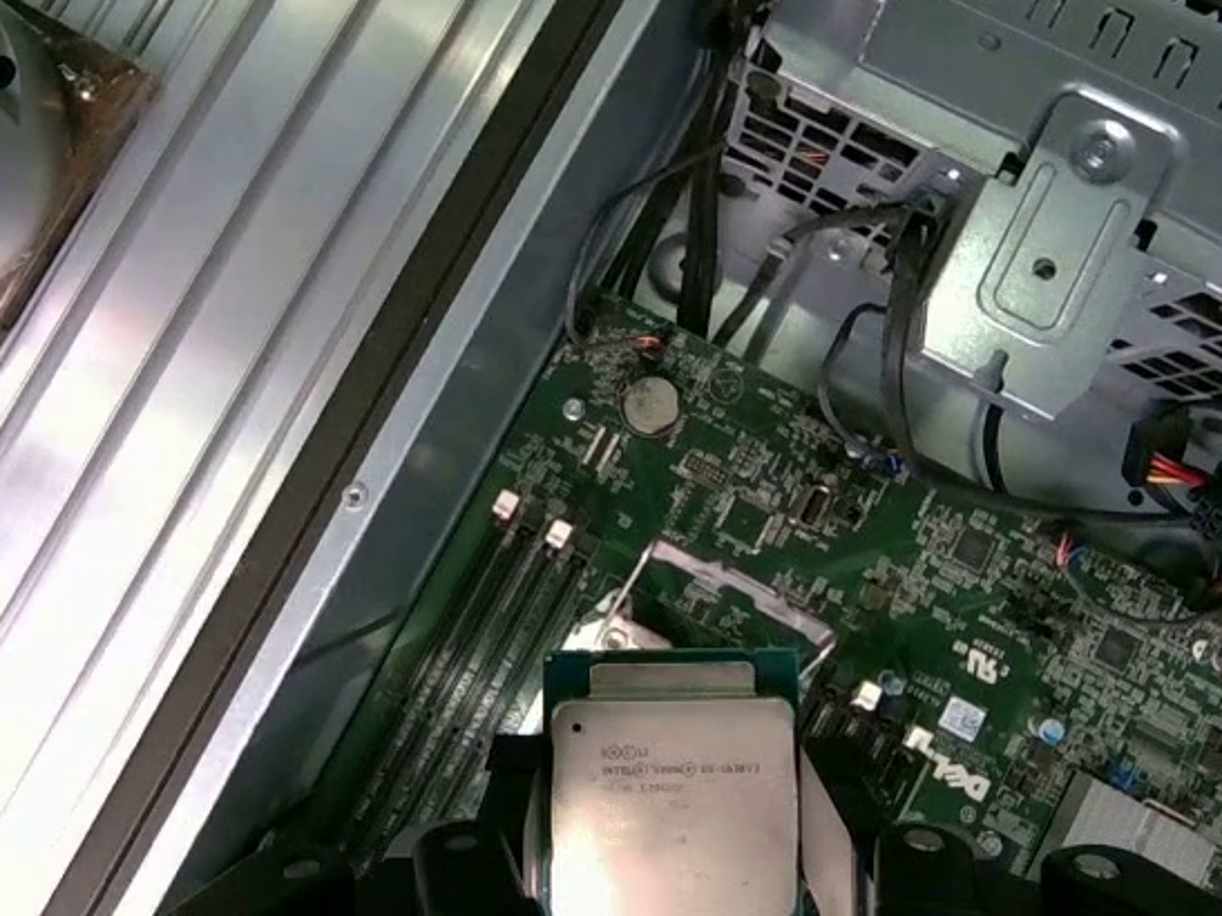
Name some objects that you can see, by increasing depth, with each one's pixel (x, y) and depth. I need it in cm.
1. silver rounded metal object: [1093, 865], 10.0 cm
2. silver metal bracket: [1028, 298], 23.4 cm
3. black cable: [912, 246], 25.2 cm
4. black cable: [604, 213], 28.3 cm
5. silver rounded metal object: [651, 405], 31.2 cm
6. black cable: [856, 447], 31.2 cm
7. black cable: [993, 421], 31.4 cm
8. black cable: [700, 266], 33.2 cm
9. black cable: [783, 246], 33.3 cm
10. black cable: [624, 273], 33.7 cm

